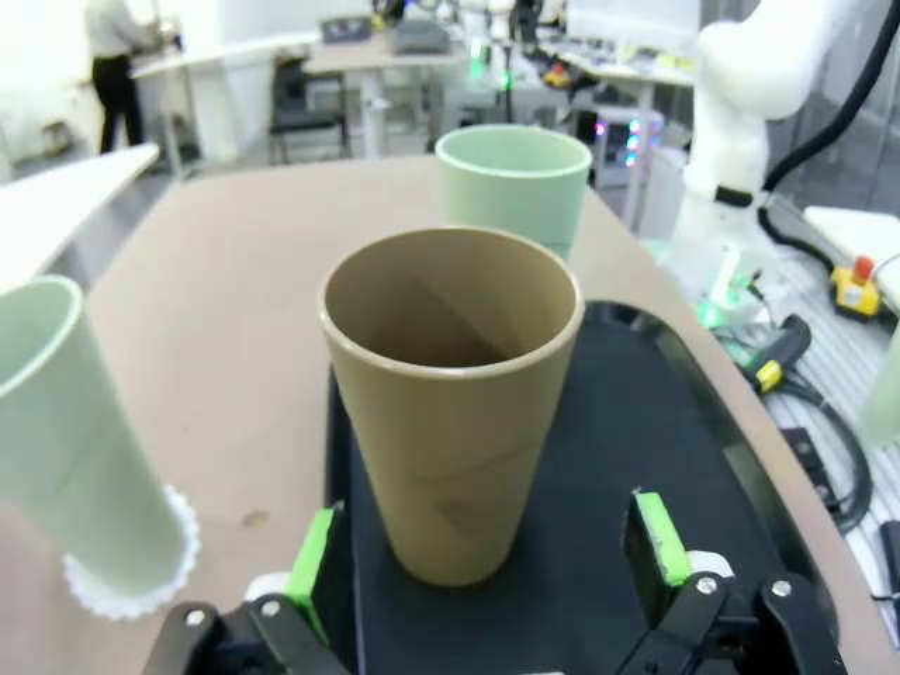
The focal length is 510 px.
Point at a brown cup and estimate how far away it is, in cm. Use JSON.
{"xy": [450, 408], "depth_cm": 13.9}
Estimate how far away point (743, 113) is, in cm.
51.8
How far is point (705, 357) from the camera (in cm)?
37.6
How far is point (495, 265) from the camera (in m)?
0.20
